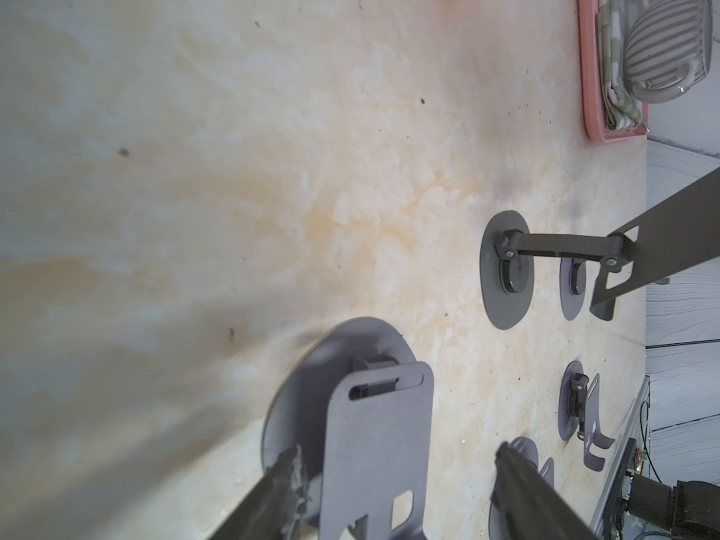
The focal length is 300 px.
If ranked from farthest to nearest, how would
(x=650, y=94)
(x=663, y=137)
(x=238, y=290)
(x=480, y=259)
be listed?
(x=663, y=137)
(x=650, y=94)
(x=480, y=259)
(x=238, y=290)

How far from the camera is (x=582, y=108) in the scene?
0.307 meters

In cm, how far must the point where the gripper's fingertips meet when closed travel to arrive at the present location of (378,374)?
3.2

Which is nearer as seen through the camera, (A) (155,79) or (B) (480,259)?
(A) (155,79)

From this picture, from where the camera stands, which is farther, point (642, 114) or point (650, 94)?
point (642, 114)

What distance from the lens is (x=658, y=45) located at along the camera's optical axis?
32.9cm

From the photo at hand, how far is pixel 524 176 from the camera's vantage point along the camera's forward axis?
232 millimetres

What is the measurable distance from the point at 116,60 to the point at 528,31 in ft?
0.876

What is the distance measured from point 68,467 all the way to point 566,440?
396 millimetres

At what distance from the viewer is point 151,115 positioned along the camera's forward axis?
0.094 metres

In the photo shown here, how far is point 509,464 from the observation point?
0.074 m

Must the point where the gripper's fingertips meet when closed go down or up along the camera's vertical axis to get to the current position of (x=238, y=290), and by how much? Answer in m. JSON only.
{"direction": "up", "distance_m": 0.048}

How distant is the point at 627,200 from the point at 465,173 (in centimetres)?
45.0

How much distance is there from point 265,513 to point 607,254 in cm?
19.8

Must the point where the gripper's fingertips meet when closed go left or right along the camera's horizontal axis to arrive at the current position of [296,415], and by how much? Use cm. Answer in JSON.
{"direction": "left", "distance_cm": 3.5}

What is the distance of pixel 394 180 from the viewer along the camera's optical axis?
0.488ft

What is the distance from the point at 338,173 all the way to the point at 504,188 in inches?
5.59

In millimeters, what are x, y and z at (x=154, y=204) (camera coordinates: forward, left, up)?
(94, 57, 17)

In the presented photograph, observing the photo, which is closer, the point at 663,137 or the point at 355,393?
the point at 355,393

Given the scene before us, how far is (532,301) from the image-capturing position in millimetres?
245

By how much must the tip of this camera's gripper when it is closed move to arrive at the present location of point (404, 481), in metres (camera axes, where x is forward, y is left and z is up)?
(0.036, -0.009, -0.032)

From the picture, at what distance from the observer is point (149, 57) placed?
0.308 ft

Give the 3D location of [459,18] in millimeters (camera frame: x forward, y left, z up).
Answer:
(178, -59, 136)

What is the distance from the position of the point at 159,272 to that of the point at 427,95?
0.145 m

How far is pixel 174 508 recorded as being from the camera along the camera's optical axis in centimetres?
9.6

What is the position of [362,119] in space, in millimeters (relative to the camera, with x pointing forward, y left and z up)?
(137, -2, 61)

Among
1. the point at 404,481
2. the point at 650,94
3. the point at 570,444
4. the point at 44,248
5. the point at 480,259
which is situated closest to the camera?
the point at 44,248
